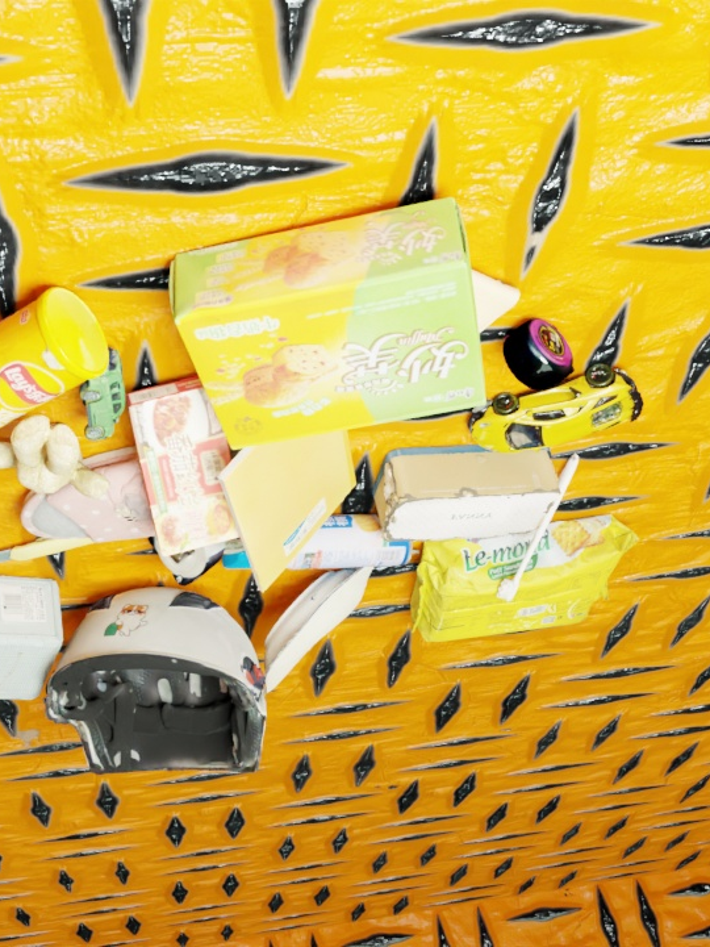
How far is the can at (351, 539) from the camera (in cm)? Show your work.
Edge pixels: (289, 563), (412, 559)
True size across the line of sight ≈ 12.3 cm
Apparent size = √((412 − 289)² + (563 − 559)²) = 123 px
Focal length ≈ 1210 px
Distance from the camera = focal length × true size / apparent size = 1210 × 12.3 / 123 = 121.0 cm
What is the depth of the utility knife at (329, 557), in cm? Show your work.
Edge pixels: (221, 563), (415, 555)
True size across the line of sight ≈ 20.4 cm
Apparent size = √((415 − 221)² + (563 − 555)²) = 194 px
Distance from the camera = focal length × true size / apparent size = 1210 × 20.4 / 194 = 127.2 cm
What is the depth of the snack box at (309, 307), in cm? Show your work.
Edge pixels: (185, 349), (474, 289)
True size across the line of sight ≈ 21.8 cm
Apparent size = √((474 − 185)² + (349 − 289)²) = 295 px
Distance from the camera = focal length × true size / apparent size = 1210 × 21.8 / 295 = 89.4 cm
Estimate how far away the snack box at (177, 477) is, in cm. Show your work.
Edge pixels: (169, 383), (204, 548)
True size across the line of sight ≈ 14.1 cm
Apparent size = √((204 − 169)² + (548 − 383)²) = 169 px
Distance from the camera = focal length × true size / apparent size = 1210 × 14.1 / 169 = 101.0 cm
